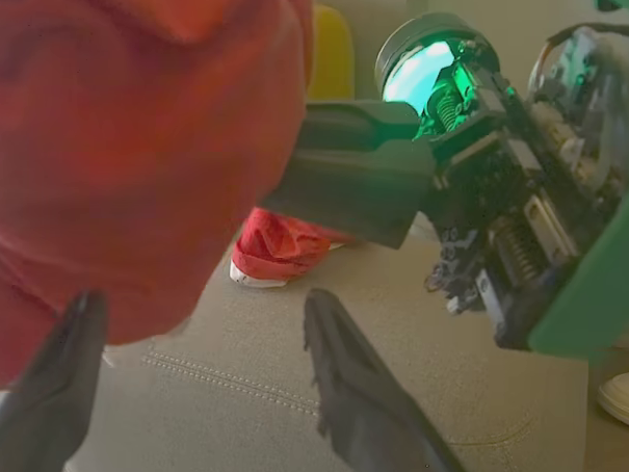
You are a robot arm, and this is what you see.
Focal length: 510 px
Next, the distance between the spot at (114, 396) and the spot at (449, 349). (in millimetres)

331 millimetres

What is the Euclidean distance between the spot at (141, 398) and the spot at (186, 421)? (in millimetres)

58 millimetres

How far does the spot at (607, 466) sit from the spot at (404, 328)? (in millimetres)

559 millimetres

I'd like the distance from the camera to the spot at (449, 349). (in millimetres)

455 millimetres

Need depth of the spot at (186, 421) from the camera. (in millimetres)

468 millimetres

